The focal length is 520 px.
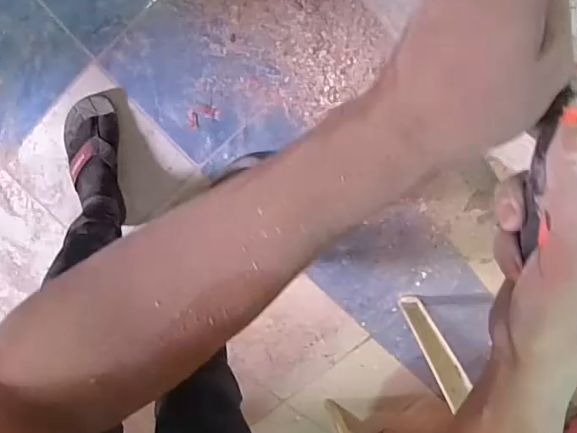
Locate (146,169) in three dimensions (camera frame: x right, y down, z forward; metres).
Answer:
(-0.287, -0.093, 1.024)

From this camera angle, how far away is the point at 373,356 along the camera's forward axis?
4.220 feet

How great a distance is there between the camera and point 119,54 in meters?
0.93

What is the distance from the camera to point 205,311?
0.22m

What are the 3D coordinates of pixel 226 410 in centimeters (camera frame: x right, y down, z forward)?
(-7.7, 22.9, 58.9)

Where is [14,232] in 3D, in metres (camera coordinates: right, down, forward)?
(-0.604, 0.037, 1.032)

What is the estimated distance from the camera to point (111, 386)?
0.716 feet

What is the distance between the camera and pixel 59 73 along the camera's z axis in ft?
3.03

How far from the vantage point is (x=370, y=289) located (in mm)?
1210

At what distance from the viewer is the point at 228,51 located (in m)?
0.95

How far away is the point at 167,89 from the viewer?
38.17 inches

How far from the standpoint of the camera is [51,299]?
21.9 centimetres
